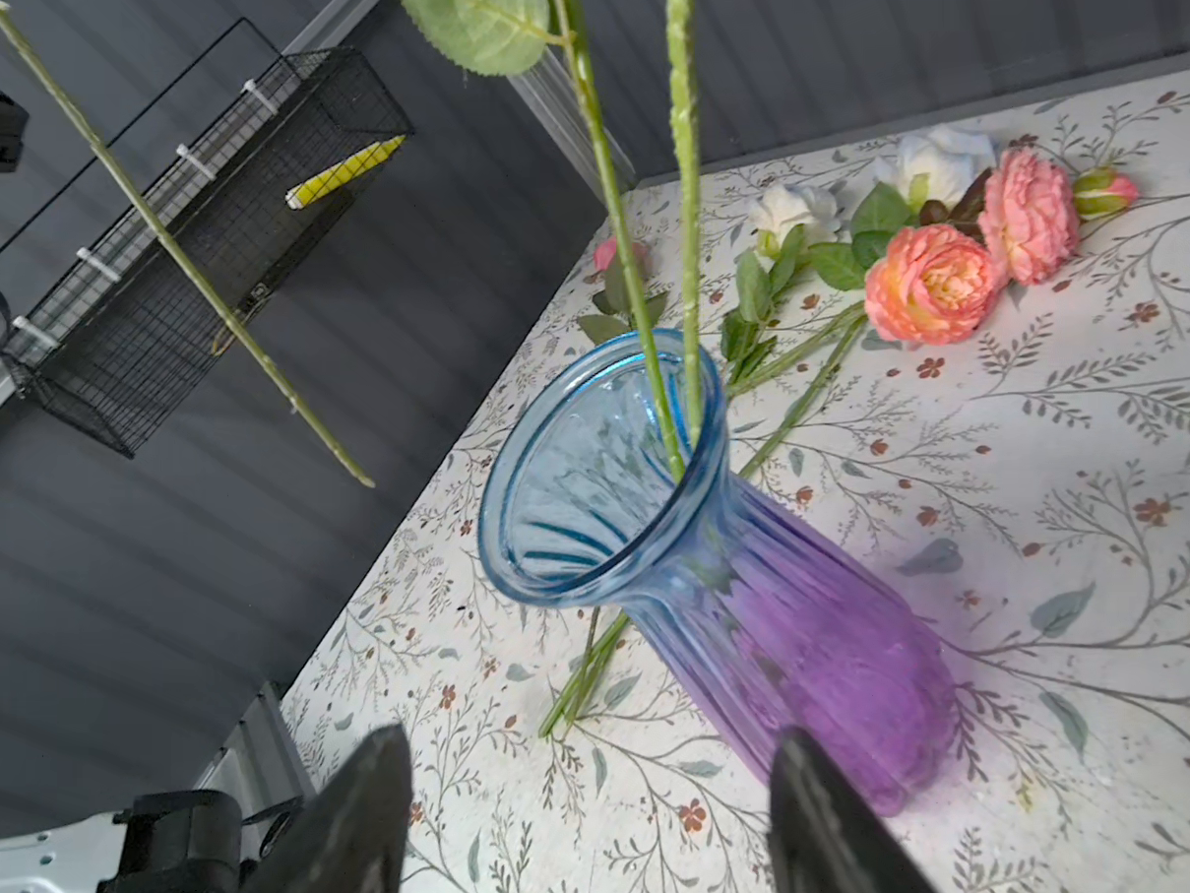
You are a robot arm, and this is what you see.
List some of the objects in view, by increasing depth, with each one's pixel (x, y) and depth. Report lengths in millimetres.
blue purple glass vase: [769, 626], 236 mm
orange pink flower: [1029, 220], 377 mm
orange pink flower: [930, 285], 407 mm
green flower stem: [571, 702], 446 mm
white flower: [942, 162], 450 mm
white flower: [781, 209], 533 mm
black wire basket: [110, 350], 622 mm

